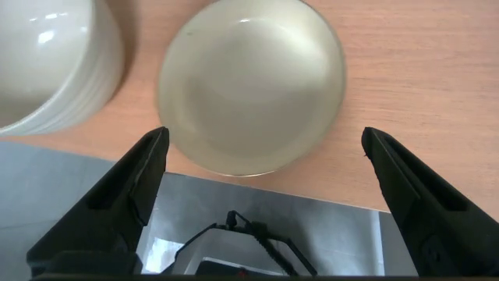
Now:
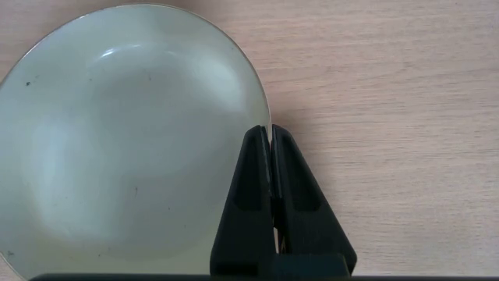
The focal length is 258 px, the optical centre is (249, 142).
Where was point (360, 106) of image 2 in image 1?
[409, 81]
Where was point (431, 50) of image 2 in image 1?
[480, 42]
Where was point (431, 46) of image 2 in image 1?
[481, 39]
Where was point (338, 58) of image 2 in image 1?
[399, 43]
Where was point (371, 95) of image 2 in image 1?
[420, 74]
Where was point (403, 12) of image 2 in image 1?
[461, 11]
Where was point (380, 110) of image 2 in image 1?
[425, 85]
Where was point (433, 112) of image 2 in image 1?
[470, 91]
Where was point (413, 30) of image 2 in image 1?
[467, 26]
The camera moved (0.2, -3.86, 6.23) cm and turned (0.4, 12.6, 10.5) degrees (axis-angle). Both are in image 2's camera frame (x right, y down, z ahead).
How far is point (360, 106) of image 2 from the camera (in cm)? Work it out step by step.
Match in image 1: (409, 81)
Lens distortion: small
With the camera's turn undone = (409, 81) rotated by (-0.4, -12.6, -10.5) degrees = (327, 68)
Disparity in y = 68 - 106 = -38 px
Pixels from centre = 68 - 142 = -74 px
Depth = (focal length * move down - pixels from centre * move ahead) / disparity = (258 * (-3.86) - (-74) * 6.23) / (-38) = (-995.88 - (-461.02)) / (-38) = -534.86 / (-38) = 14.1 cm
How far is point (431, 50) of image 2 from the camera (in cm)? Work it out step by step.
Match in image 1: (480, 42)
Lens distortion: small
With the camera's turn undone = (480, 42) rotated by (-0.4, -12.6, -10.5) degrees = (376, 28)
Disparity in x = 376 - 431 = -55 px
Pixels from centre = 376 - 249 = 127 px
Depth = (focal length * move right - pixels from centre * move ahead) / disparity = (258 * 0.2 - 127 * 6.23) / (-55) = (51.6 - 791.21) / (-55) = -739.61 / (-55) = 13.4 cm
